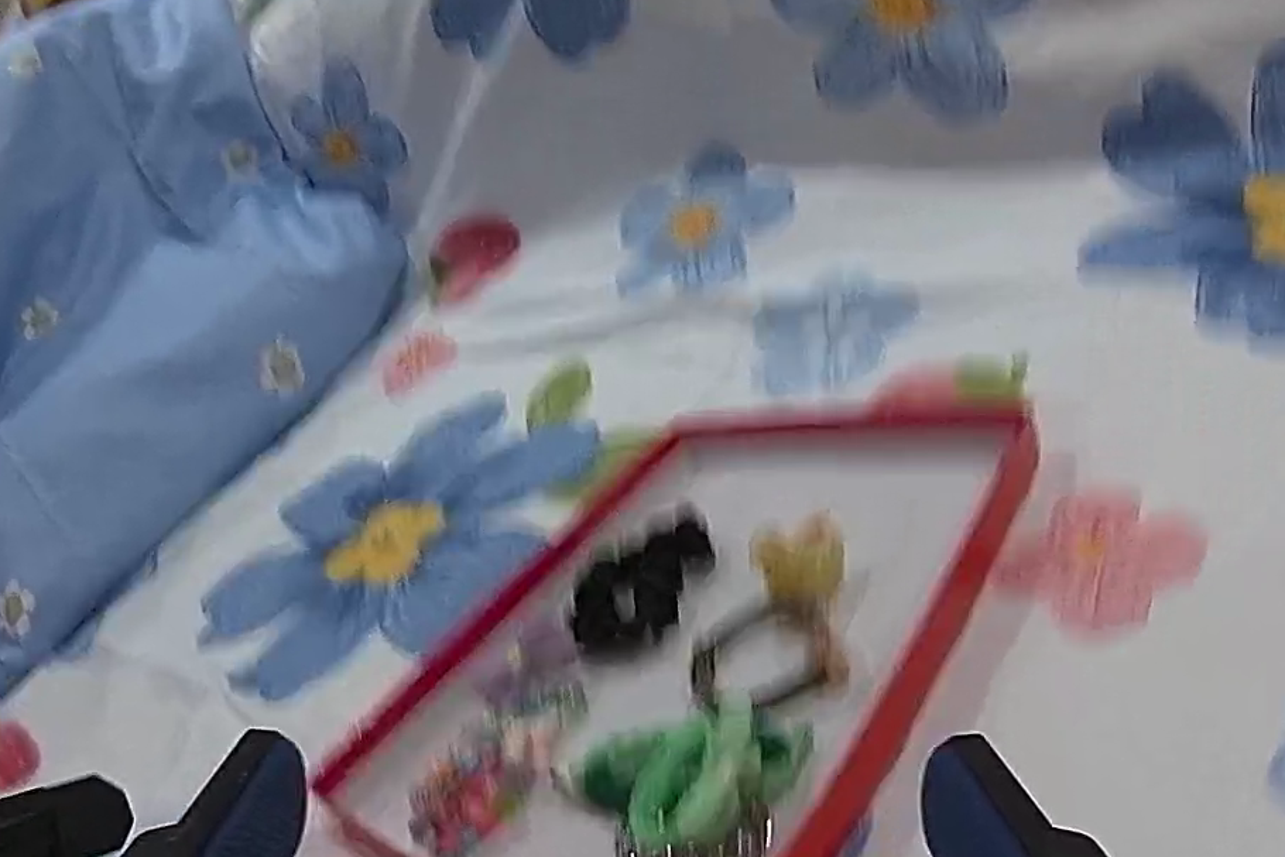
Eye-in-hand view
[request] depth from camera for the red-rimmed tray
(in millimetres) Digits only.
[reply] 285
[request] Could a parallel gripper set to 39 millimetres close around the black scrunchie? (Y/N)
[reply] N
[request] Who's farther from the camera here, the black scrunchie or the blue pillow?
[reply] blue pillow
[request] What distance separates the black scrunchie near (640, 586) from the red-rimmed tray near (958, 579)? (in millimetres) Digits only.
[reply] 149
